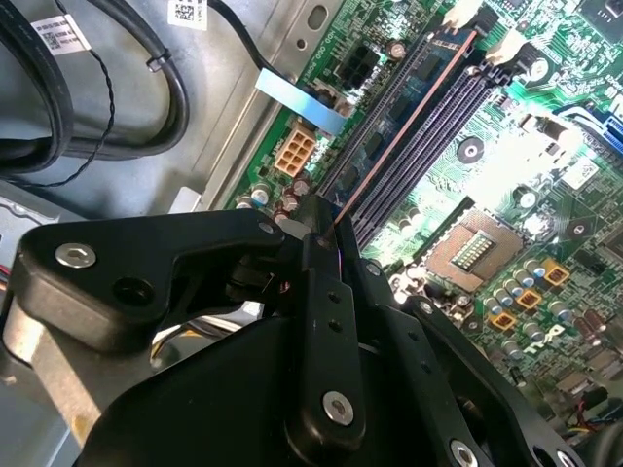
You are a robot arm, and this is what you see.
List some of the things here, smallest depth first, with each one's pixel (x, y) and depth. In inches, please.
- black coiled cable: [17, 157], 6.1 in
- green computer motherboard: [513, 228], 7.5 in

